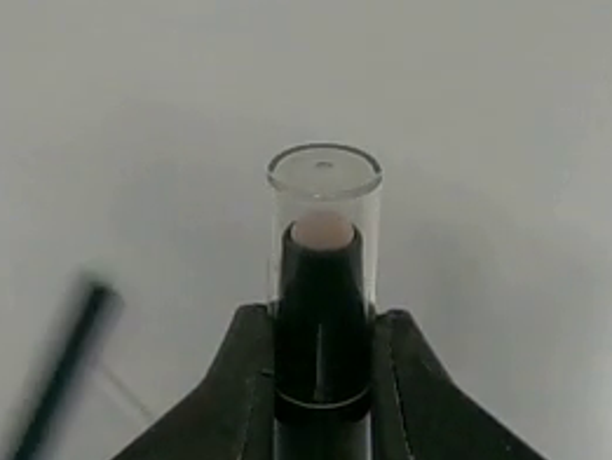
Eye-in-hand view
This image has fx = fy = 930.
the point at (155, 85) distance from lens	35 centimetres
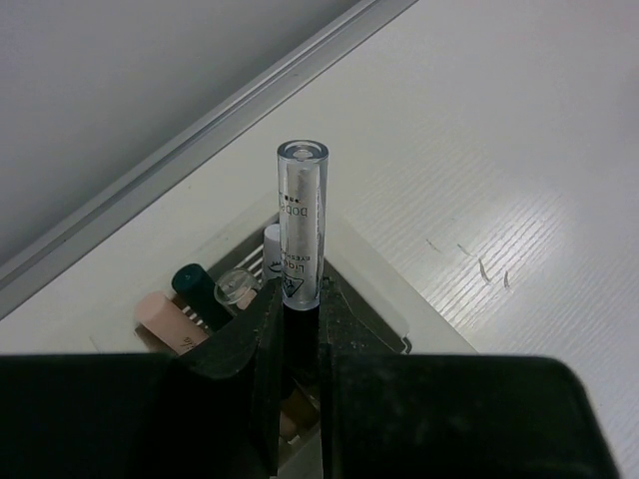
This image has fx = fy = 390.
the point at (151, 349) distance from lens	15 centimetres
